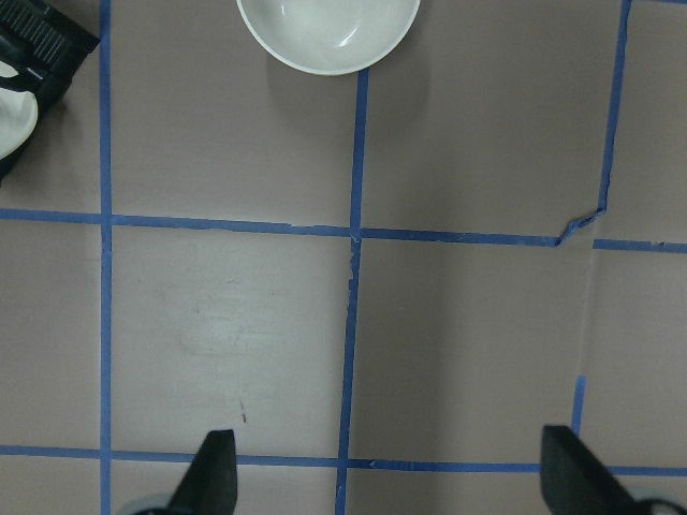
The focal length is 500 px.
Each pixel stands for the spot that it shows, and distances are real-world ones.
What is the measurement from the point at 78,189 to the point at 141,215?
0.063 meters

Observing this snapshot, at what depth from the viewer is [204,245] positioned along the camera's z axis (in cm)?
48.6

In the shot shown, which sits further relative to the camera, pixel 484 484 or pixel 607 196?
pixel 484 484

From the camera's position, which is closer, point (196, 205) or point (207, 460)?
point (207, 460)

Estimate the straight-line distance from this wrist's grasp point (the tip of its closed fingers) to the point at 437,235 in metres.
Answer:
0.350

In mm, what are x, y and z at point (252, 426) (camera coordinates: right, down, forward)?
(-96, 171, 509)

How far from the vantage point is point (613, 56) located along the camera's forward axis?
477mm

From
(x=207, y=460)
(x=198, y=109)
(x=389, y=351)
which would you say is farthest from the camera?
(x=389, y=351)

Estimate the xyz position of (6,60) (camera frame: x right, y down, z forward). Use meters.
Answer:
(-0.299, -0.175, 0.435)

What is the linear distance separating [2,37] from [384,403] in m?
0.486

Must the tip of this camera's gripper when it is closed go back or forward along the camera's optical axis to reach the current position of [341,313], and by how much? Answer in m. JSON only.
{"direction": "forward", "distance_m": 0.338}

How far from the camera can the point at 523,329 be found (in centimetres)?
50.4

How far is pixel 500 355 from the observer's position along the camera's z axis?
50.7cm

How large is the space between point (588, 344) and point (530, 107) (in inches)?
9.66

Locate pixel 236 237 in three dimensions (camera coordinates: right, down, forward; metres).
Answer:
(-0.107, -0.021, 0.486)

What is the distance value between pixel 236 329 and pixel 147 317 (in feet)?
0.289

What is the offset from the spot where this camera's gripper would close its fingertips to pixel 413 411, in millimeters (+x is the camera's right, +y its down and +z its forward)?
(57, 99, 352)

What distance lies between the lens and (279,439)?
51.1 cm

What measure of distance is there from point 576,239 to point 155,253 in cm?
41.6

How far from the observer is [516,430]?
51.7 cm

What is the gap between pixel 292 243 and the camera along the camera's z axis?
1.603 feet

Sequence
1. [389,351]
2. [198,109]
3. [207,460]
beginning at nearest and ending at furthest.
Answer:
1. [207,460]
2. [198,109]
3. [389,351]

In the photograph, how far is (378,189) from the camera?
48.5cm

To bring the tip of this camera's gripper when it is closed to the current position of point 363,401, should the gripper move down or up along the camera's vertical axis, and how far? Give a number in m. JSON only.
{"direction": "down", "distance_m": 0.088}

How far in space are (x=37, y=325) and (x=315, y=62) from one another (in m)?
0.369

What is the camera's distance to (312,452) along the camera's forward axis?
514 mm

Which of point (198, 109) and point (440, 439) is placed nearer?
point (198, 109)
